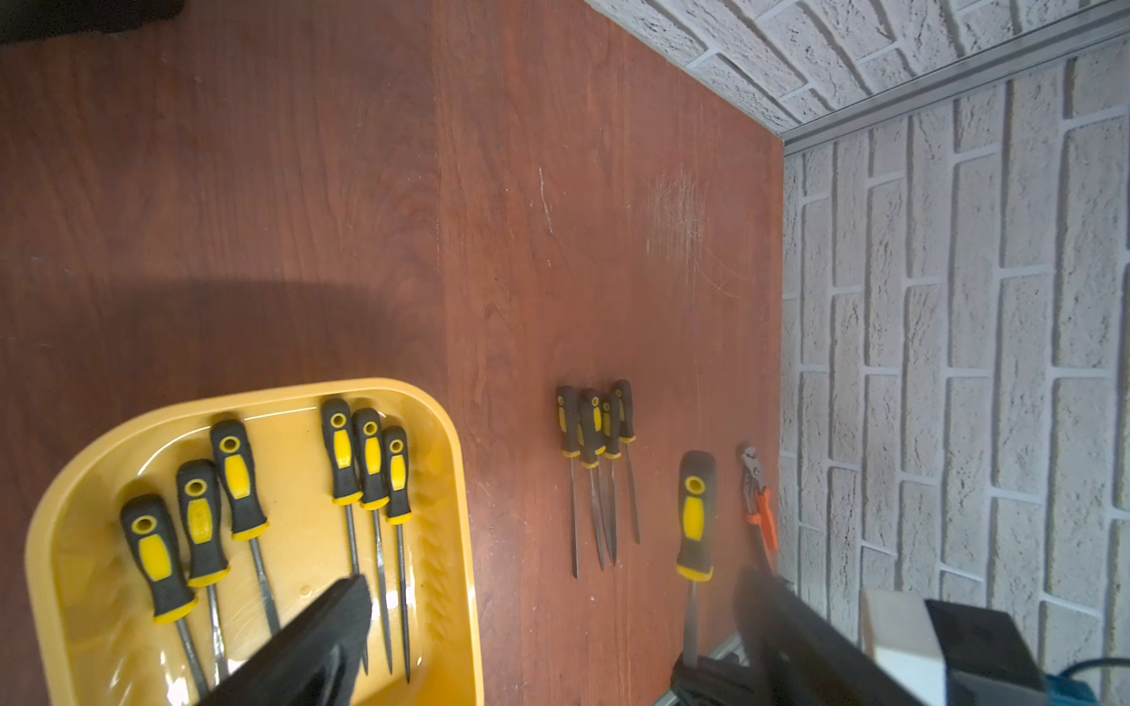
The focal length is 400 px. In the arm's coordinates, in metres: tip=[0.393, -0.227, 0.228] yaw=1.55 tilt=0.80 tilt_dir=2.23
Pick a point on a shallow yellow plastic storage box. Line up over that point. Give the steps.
Shallow yellow plastic storage box: pixel (112, 658)
Where the gripper would land: (362, 448)
Gap right in the image ≈ -0.107 m
Gap up in the image ≈ -0.072 m
Image right, in the arm's axes = (cos(yaw), sin(yaw)) = (cos(1.55), sin(1.55)) = (0.021, 1.000)
Image up, in the arm's axes = (-sin(yaw), cos(yaw)) = (-1.000, 0.021)
Move = gap right × image right + gap up × image up = -0.107 × (0.021, 1.000) + (-0.072) × (-1.000, 0.021) = (0.070, -0.109) m
Goal = tip + move = (0.393, -0.227) + (0.070, -0.109) = (0.463, -0.336) m
Distance to move = √(0.070² + (-0.109)²) = 0.130 m
Lined up before moving (within 0.02 m)? 0.130 ≥ 0.02, so no
